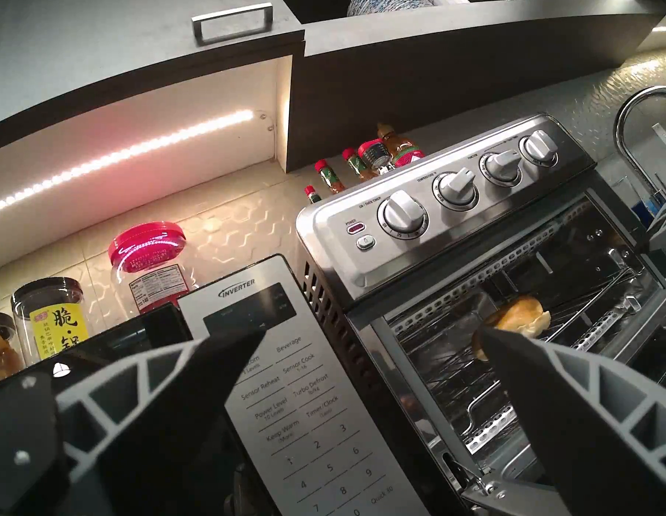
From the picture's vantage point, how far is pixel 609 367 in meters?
0.068

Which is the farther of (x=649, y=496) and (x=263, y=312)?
(x=263, y=312)

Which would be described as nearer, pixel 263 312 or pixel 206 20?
pixel 263 312

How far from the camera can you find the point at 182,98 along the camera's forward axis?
1.652 feet

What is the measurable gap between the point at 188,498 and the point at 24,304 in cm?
37.2

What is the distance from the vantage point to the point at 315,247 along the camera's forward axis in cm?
33.4

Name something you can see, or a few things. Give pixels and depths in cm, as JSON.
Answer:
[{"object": "bagel", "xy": [521, 314], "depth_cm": 37.4}]

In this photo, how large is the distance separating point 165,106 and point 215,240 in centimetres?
27.4

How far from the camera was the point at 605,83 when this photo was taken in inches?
45.70

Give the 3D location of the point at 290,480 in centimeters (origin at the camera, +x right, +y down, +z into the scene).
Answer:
(-2.9, 14.8, 23.2)

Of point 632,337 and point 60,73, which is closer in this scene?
point 632,337

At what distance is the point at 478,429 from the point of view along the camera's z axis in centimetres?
29.7

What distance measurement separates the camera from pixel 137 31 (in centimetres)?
42.9

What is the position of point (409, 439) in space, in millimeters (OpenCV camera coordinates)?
(61, 151, 287)

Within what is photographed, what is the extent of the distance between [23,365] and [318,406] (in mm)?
407

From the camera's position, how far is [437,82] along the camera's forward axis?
748 millimetres

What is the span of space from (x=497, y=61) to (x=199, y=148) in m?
0.710

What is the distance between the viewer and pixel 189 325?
0.262 m
